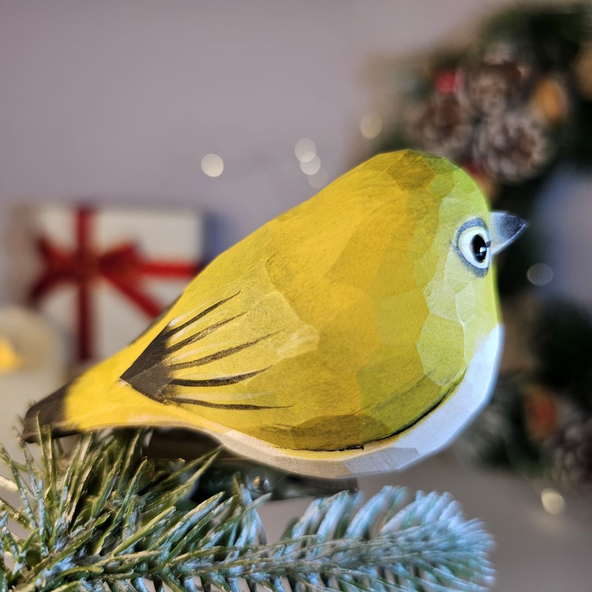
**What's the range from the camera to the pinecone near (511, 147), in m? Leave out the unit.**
0.517

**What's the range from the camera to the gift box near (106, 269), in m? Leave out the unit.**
0.612

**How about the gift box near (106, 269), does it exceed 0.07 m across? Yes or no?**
yes

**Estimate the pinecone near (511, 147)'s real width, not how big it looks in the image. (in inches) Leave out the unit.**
2.0

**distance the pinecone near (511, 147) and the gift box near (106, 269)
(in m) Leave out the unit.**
0.305

